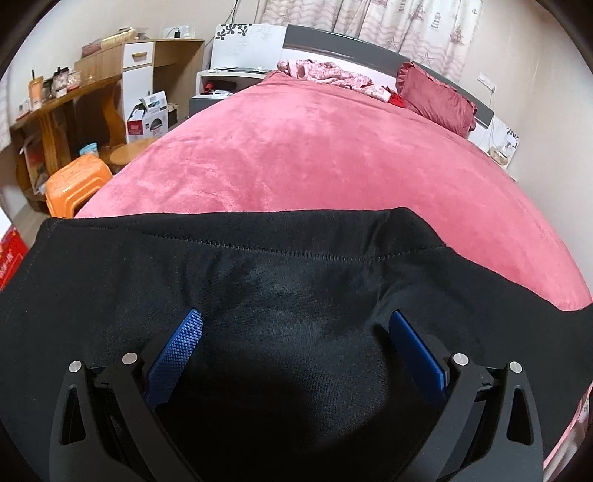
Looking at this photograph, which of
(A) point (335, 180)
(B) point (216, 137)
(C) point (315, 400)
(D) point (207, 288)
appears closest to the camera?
(C) point (315, 400)

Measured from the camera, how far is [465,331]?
10.4 cm

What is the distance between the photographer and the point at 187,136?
26.3 centimetres

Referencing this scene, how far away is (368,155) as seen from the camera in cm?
29.2

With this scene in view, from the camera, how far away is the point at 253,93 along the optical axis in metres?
0.512

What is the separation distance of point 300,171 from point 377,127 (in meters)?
0.330

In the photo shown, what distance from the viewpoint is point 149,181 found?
0.605 ft

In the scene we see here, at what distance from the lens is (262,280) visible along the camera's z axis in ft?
0.390

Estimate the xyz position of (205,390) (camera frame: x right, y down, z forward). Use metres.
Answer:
(-0.041, 0.064, 0.081)

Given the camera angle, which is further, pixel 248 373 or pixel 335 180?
pixel 335 180

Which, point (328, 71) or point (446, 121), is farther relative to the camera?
point (446, 121)

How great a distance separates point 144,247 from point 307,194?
0.141 metres

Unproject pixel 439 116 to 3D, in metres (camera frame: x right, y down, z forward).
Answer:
(1.033, -0.951, 1.223)

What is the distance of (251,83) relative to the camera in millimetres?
1275

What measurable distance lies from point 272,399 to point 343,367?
3.6 cm

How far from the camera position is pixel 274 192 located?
0.197 meters

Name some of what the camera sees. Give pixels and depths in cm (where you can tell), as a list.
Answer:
- crumpled floral cloth (326,74): 103.4 cm
- wooden desk (74,104)
- orange stool (74,185)
- pink bed (315,148): 27.3 cm
- dark red pillow (437,96): 114.6 cm

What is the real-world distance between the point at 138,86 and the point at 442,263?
147.3cm
